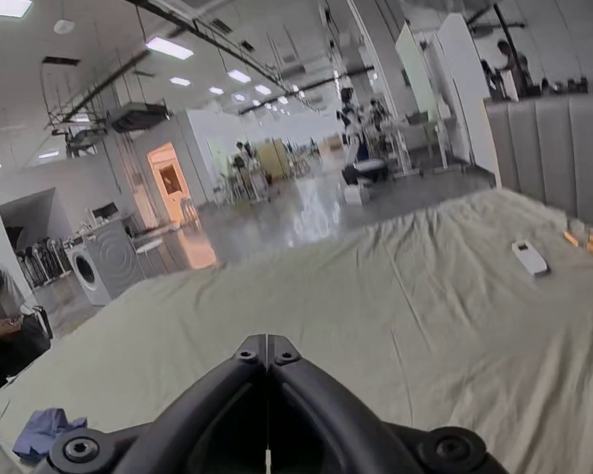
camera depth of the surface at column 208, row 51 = 6.01 m.
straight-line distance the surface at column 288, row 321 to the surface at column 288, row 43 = 8.34 m.
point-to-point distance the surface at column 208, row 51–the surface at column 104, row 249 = 6.45 m.
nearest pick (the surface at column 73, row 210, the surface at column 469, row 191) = The surface at column 469, row 191.
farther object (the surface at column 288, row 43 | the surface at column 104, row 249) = The surface at column 288, row 43.
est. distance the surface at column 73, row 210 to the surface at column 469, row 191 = 8.34 m.
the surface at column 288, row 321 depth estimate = 0.67 m.
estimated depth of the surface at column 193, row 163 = 6.91 m.
